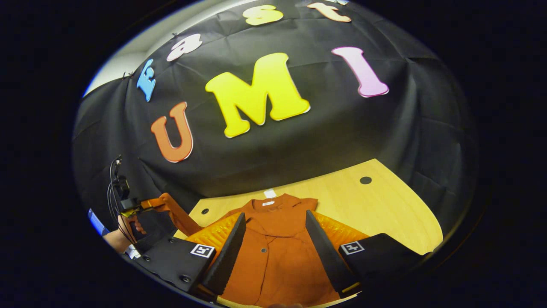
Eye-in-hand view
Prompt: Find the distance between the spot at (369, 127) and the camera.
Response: 0.500 m

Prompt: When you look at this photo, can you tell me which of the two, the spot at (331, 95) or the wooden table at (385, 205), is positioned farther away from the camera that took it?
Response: the spot at (331, 95)

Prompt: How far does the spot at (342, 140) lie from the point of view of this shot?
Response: 0.543 m

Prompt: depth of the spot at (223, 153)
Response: 0.589 m

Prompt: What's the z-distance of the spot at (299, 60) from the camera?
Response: 0.402 m

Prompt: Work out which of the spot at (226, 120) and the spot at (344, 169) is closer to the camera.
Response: the spot at (226, 120)

